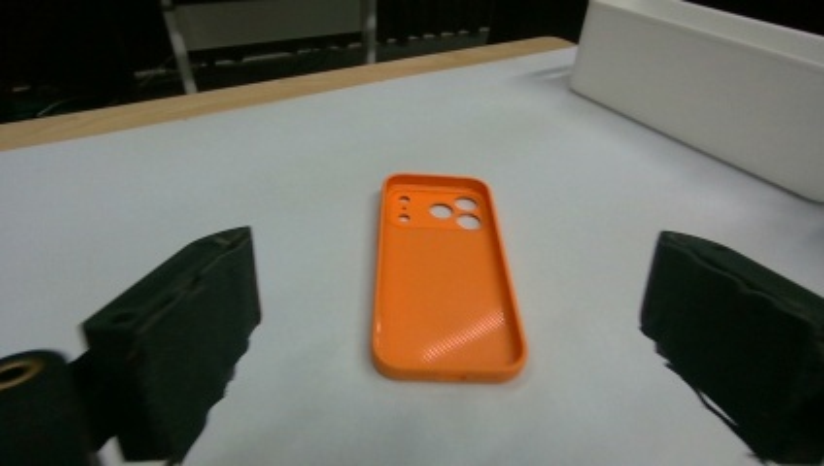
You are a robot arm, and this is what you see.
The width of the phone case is 78 millimetres.
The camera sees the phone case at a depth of 244 millimetres.
